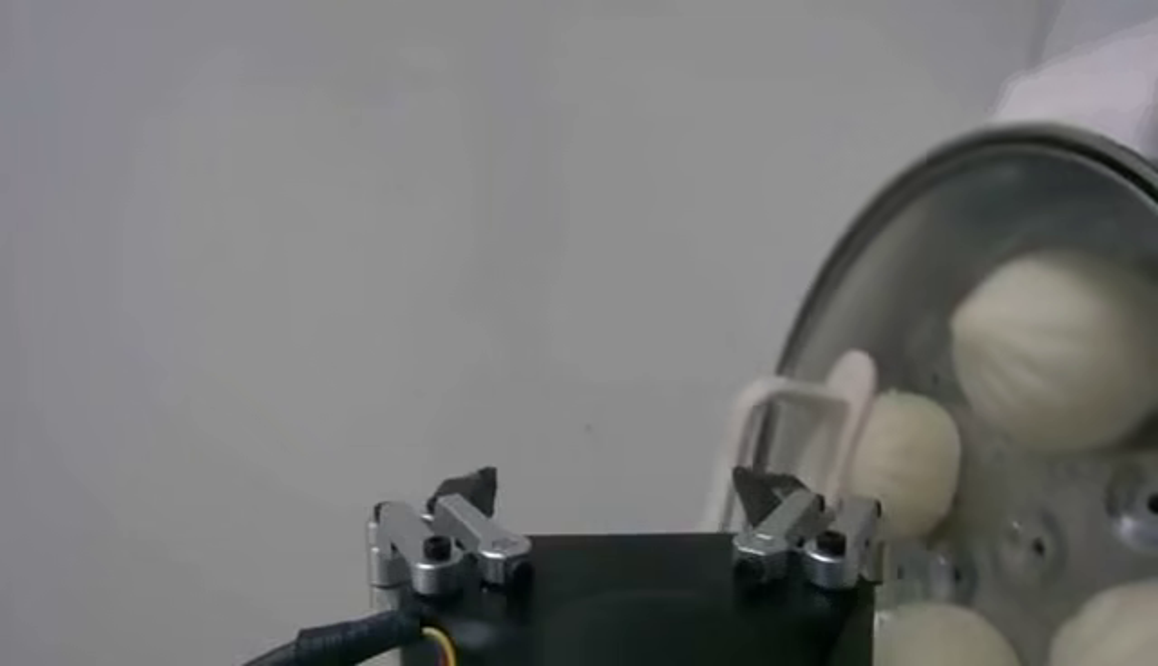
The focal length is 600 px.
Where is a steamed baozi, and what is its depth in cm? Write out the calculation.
Pixel: (1059, 350)
Opposite edges: (1053, 250), (1053, 453)
Span in pixels = 453 - 250 = 203 px
Real span ≈ 7.6 cm
Distance = focal length * real span / span in pixels = 600 * 7.6 / 203 = 22.5 cm
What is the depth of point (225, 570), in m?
0.588
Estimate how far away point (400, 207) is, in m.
0.538
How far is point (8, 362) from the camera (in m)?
0.562
